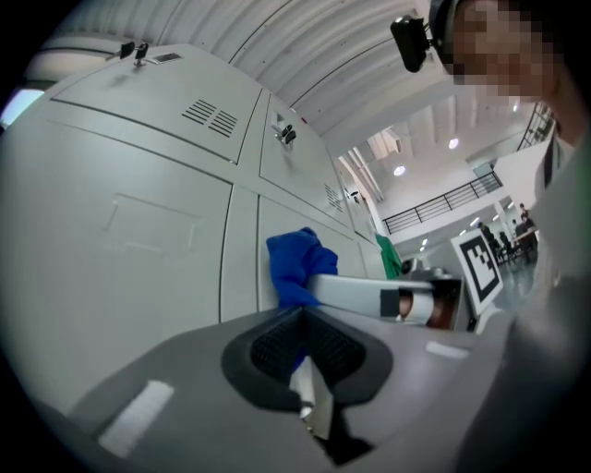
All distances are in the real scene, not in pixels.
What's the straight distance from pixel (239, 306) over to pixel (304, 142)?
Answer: 0.394 m
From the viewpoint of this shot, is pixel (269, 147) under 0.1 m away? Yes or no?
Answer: No
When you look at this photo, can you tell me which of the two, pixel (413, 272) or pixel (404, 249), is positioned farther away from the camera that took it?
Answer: Pixel (404, 249)
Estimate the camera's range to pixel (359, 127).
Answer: 1.134 m
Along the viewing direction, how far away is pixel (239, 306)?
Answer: 0.094 m
